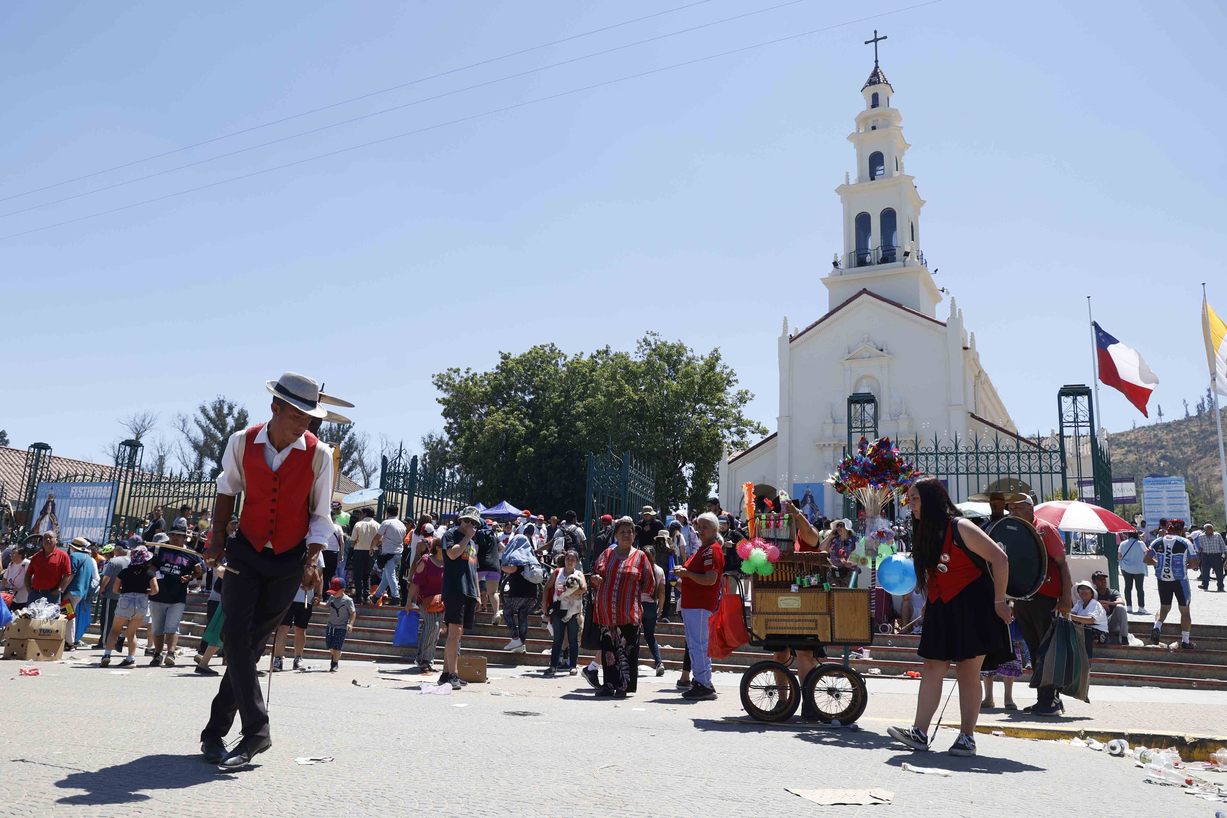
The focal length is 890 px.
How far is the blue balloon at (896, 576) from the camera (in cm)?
644.5
